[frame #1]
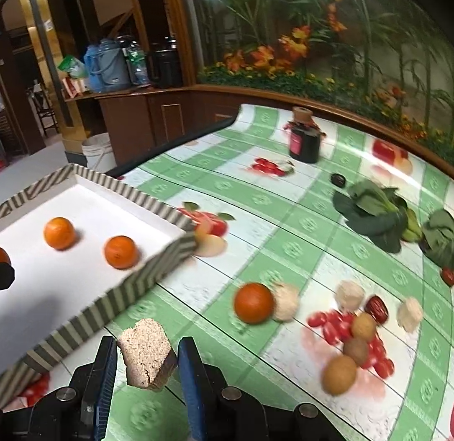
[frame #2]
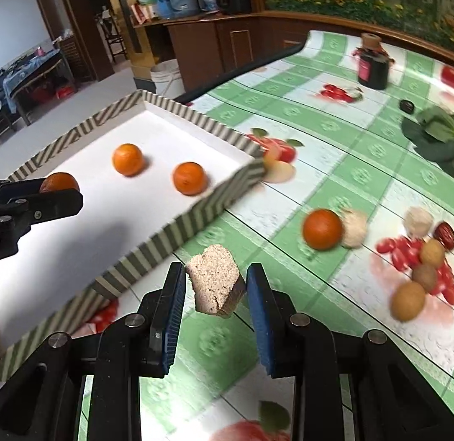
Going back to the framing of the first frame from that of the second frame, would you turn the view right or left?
right
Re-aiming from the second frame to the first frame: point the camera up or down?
up
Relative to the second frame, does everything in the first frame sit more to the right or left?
left
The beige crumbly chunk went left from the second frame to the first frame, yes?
yes
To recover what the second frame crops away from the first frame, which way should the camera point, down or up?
up
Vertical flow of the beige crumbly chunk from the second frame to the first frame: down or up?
down
